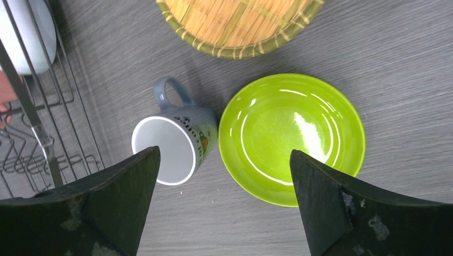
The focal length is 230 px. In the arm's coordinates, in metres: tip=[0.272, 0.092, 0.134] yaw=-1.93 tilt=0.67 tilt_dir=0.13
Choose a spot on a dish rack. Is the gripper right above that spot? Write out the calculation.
Dish rack: at (49, 148)
Where the gripper would land: (262, 114)
Gap right in the picture ≈ -0.208 m
Gap up in the picture ≈ -0.032 m
Picture right, in the arm's axes = (cos(yaw), sin(yaw)) = (cos(-1.93), sin(-1.93)) = (-0.352, -0.936)
Picture up, in the arm's axes = (-sin(yaw), cos(yaw)) = (0.936, -0.352)
Move = gap right * picture right + gap up * picture up = -0.208 * (-0.352, -0.936) + (-0.032) * (0.936, -0.352) = (0.043, 0.206) m
Target = tip + move = (0.272, 0.092) + (0.043, 0.206) = (0.315, 0.298) m
Length of the move = sqrt(0.043^2 + 0.206^2) = 0.210 m
Lined up (within 0.02 m)? 0.210 >= 0.02, so no
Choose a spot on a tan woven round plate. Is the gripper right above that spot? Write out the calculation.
Tan woven round plate: at (233, 29)
Where the gripper would land: (262, 114)
Gap right in the picture ≈ -0.030 m
Gap up in the picture ≈ 0.087 m
Picture right, in the arm's axes = (cos(yaw), sin(yaw)) = (cos(-1.93), sin(-1.93)) = (-0.352, -0.936)
Picture up, in the arm's axes = (-sin(yaw), cos(yaw)) = (0.936, -0.352)
Move = gap right * picture right + gap up * picture up = -0.030 * (-0.352, -0.936) + 0.087 * (0.936, -0.352) = (0.092, -0.003) m
Target = tip + move = (0.272, 0.092) + (0.092, -0.003) = (0.364, 0.089) m
Length of the move = sqrt(0.092^2 + (-0.003)^2) = 0.092 m
Lined up (within 0.02 m)? 0.092 >= 0.02, so no
